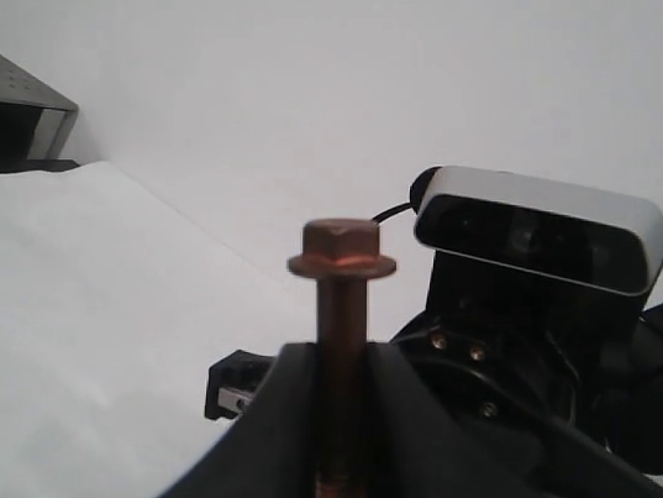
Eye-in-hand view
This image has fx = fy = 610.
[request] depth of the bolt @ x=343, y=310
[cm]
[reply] About 10.5cm
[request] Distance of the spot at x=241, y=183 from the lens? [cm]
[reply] About 76.5cm
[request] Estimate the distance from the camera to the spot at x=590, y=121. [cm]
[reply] About 64.5cm
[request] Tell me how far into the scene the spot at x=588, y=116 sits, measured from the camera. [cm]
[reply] About 64.5cm
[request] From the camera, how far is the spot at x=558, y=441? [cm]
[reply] About 16.4cm
